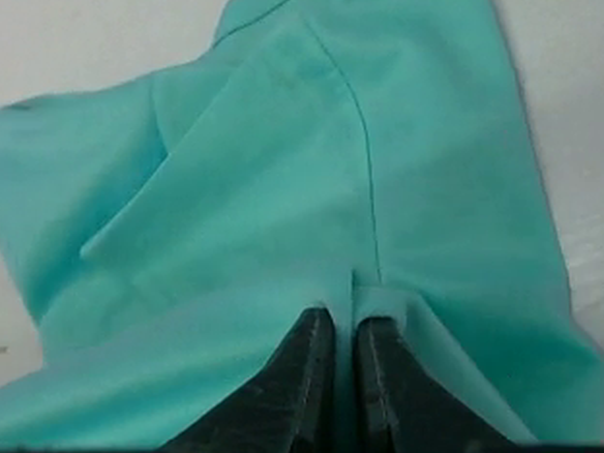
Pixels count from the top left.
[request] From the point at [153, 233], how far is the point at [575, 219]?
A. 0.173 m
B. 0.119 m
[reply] A.
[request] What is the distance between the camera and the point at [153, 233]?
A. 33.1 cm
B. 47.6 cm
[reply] A.
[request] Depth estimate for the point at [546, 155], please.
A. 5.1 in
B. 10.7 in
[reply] B.
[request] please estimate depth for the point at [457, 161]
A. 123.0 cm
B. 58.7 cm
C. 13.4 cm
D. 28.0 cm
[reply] D.
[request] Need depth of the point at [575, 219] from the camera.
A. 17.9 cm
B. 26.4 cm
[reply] B.
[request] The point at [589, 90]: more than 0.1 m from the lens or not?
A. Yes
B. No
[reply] A.
